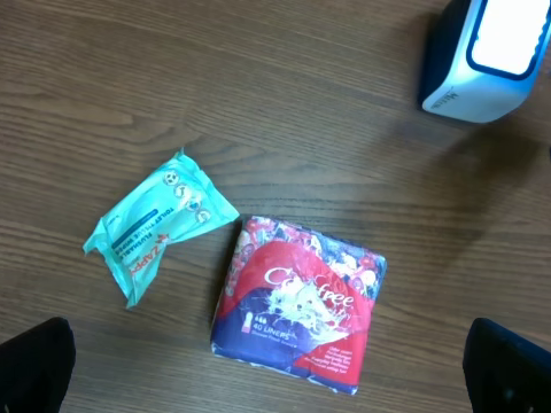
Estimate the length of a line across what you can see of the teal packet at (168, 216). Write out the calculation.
Physical size ≈ 11.8 cm
Edge pixels: (109, 268), (210, 181)
Size in the image = √((210 - 109)² + (268 - 181)²) = 133 px
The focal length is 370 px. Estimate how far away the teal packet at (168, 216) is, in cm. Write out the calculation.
Distance from the camera = focal length × physical size / size in the image = 370 × 11.8 / 133 = 32.8 cm
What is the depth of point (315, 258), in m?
0.30
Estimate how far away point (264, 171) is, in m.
0.37
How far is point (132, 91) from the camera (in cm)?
35.8
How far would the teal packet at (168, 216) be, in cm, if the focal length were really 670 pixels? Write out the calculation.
Distance from the camera = focal length × physical size / size in the image = 670 × 11.8 / 133 = 59.4 cm
